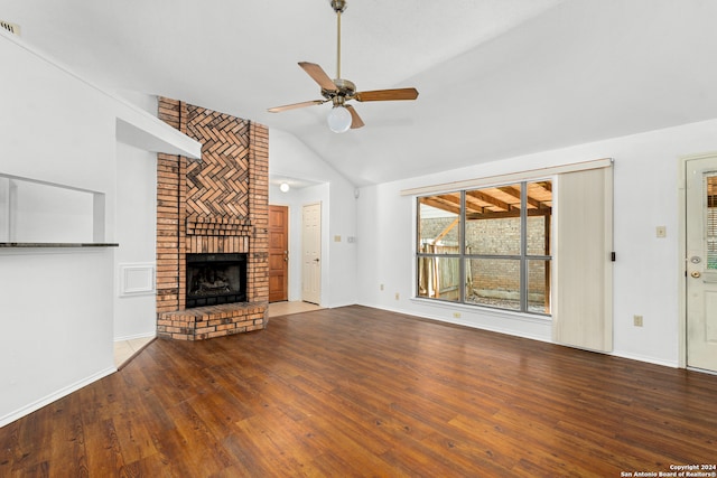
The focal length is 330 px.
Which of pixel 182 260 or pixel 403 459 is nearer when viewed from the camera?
pixel 403 459

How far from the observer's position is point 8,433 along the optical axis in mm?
2076

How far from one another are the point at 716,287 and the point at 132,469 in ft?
16.0

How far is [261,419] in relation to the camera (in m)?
2.28

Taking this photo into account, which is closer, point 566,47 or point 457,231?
point 566,47

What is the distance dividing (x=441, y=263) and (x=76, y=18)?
5247mm

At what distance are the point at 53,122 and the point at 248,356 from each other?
2.67 metres

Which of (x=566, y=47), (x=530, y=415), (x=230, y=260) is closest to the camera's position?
(x=530, y=415)

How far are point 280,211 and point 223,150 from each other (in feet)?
7.06

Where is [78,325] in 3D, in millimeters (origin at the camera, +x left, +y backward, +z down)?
(2337, -2744, 721)

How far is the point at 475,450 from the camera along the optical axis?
1.93 metres

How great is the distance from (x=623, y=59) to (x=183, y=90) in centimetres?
471

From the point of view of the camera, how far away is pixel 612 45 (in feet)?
9.14

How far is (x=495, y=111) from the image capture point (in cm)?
384

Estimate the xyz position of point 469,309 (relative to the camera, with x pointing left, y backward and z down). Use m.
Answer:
(-1.68, -4.95, 1.06)

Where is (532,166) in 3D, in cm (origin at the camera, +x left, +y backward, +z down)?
(-229, -432, -96)

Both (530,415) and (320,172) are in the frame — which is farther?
(320,172)

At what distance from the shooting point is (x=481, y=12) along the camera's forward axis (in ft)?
8.41

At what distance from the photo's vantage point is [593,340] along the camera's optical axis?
3.76m

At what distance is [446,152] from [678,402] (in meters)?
3.63

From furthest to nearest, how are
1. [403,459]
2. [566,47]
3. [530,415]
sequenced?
[566,47] > [530,415] > [403,459]

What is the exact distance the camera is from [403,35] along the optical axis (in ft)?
9.50

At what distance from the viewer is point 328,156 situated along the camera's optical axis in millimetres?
6012
